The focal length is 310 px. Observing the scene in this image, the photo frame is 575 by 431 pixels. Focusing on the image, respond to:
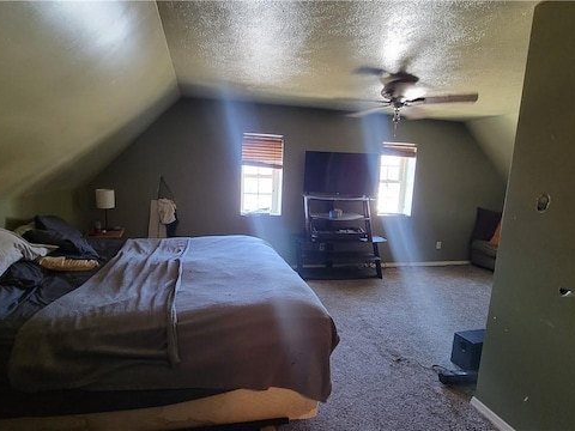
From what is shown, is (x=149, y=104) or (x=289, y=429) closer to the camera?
(x=289, y=429)

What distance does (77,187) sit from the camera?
3502 millimetres

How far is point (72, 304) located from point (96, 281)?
0.33m

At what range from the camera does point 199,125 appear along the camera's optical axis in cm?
389

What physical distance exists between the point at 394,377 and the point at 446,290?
7.05 feet

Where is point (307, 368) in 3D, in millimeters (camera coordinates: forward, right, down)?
(1560, 93, 759)

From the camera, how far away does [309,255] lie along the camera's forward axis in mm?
4350

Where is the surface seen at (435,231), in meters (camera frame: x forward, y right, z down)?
(4.97, 2.27, 0.25)

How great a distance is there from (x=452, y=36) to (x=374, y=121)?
8.37 feet

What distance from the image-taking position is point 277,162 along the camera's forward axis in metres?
4.21

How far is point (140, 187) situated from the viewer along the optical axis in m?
3.83

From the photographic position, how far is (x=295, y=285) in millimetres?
1833

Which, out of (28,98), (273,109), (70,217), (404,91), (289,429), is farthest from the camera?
(273,109)

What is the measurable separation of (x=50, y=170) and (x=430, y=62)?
9.96 feet

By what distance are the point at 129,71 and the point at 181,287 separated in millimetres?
1444

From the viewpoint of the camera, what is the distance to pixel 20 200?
2.49 meters

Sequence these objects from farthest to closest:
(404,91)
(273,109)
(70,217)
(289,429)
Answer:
(273,109) > (70,217) > (404,91) > (289,429)

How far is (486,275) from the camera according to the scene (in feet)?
14.9

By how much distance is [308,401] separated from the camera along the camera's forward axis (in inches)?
65.0

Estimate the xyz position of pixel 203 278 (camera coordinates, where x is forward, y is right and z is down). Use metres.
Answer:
(1.93, -0.53, 0.39)

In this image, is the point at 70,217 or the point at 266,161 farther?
the point at 266,161

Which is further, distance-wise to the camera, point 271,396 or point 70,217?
point 70,217

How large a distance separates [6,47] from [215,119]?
115 inches
